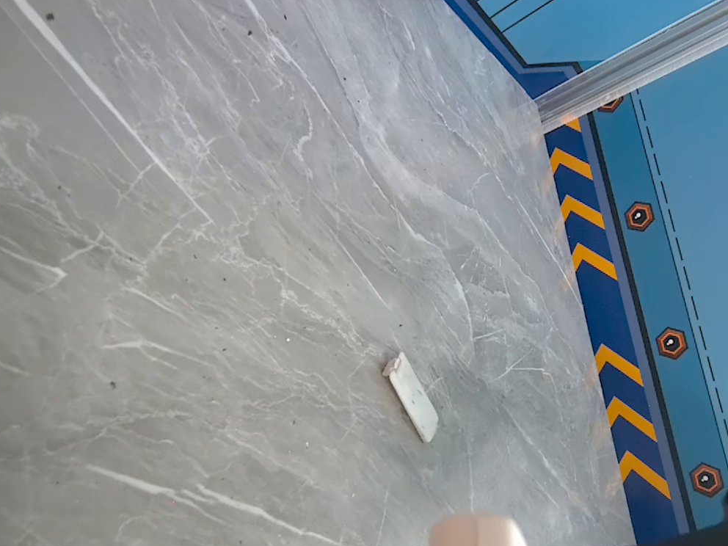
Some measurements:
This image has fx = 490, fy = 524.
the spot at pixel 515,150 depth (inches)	26
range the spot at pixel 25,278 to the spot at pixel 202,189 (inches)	3
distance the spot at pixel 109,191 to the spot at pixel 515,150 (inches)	21
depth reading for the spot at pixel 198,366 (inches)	9
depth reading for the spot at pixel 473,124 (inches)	22
